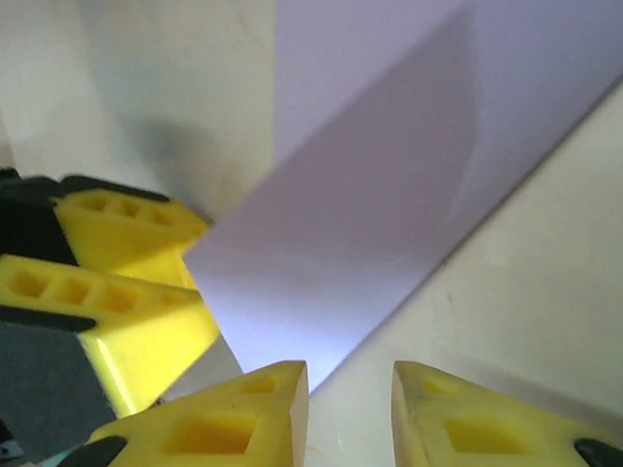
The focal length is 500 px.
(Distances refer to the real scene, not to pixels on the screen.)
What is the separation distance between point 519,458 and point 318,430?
125mm

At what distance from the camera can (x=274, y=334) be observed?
0.486 ft

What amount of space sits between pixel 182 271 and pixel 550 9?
145 mm

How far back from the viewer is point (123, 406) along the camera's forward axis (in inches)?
5.62

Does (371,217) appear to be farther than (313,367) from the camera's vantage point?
No

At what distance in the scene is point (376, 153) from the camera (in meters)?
0.111

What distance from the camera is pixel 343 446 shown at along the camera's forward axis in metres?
0.165

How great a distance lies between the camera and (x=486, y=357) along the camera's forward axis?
0.103m

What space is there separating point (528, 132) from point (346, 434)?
0.118 metres

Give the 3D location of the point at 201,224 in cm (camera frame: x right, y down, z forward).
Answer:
(-4.0, -0.3, 18.8)

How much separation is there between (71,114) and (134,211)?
0.605 ft

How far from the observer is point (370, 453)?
15.3 centimetres

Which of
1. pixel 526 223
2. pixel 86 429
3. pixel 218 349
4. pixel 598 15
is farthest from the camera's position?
pixel 218 349

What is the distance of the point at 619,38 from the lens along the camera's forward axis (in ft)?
0.212

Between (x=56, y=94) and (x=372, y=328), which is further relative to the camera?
(x=56, y=94)

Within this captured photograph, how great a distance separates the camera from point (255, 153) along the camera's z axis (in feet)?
0.506

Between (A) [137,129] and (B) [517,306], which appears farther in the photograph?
(A) [137,129]

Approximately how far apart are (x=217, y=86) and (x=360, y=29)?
0.071m

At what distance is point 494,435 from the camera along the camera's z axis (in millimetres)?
73

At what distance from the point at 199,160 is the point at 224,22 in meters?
0.058

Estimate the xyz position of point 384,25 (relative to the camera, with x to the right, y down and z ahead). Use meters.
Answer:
(0.015, -0.042, 0.098)

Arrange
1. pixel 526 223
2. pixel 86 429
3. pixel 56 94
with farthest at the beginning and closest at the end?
pixel 56 94, pixel 86 429, pixel 526 223

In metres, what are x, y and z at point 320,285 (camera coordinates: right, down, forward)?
(0.003, 0.014, 0.139)
